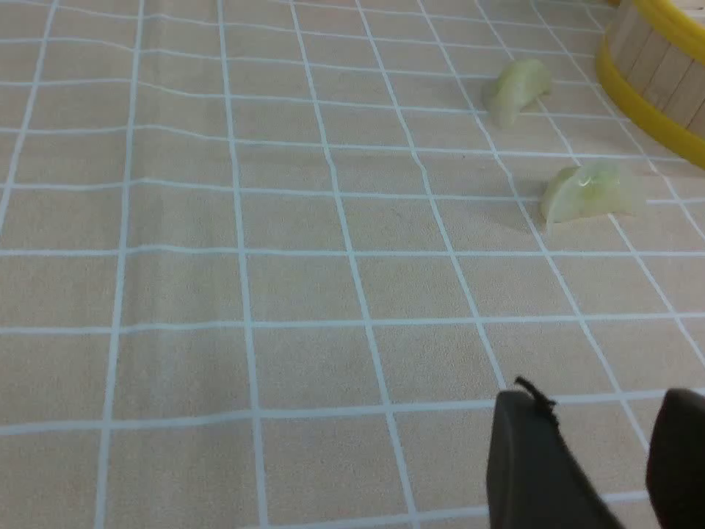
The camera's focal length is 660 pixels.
Input: Which is farther out, the green dumplings @ (517, 90) or the spot at pixel (319, 307)?
Output: The green dumplings @ (517, 90).
Input: What's farther from the viewpoint: the spot at pixel (90, 441) or the spot at pixel (458, 220)?
Output: The spot at pixel (458, 220).
Input: Estimate the distance between the camera and the spot at pixel (153, 31).
Output: 39.8cm.
Input: How far into the scene is the spot at pixel (135, 48), counting from the camera?
Output: 38.0cm.
Input: How far into the scene is the spot at pixel (409, 455), counting from the camera?
Output: 22.7cm.
Input: How far is the spot at pixel (352, 408) from where the picture was taken?
Output: 23.6cm.
